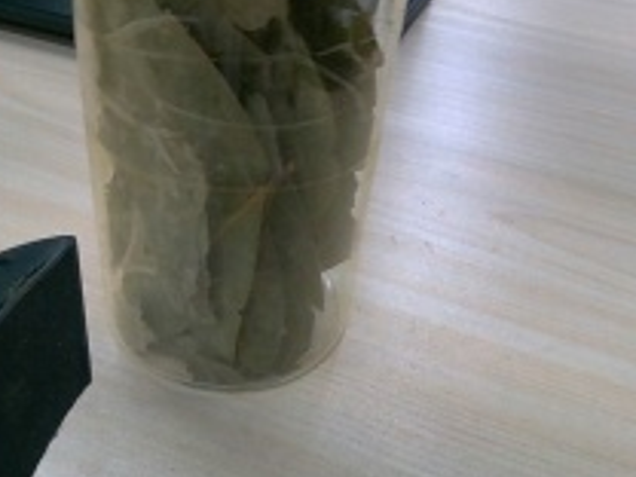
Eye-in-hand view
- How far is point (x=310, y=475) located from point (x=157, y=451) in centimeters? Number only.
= 3.4
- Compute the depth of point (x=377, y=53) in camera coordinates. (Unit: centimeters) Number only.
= 12.9
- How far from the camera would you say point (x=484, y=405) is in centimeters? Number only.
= 16.7
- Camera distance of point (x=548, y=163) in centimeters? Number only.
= 26.8
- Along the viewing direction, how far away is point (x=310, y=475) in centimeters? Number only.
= 14.7
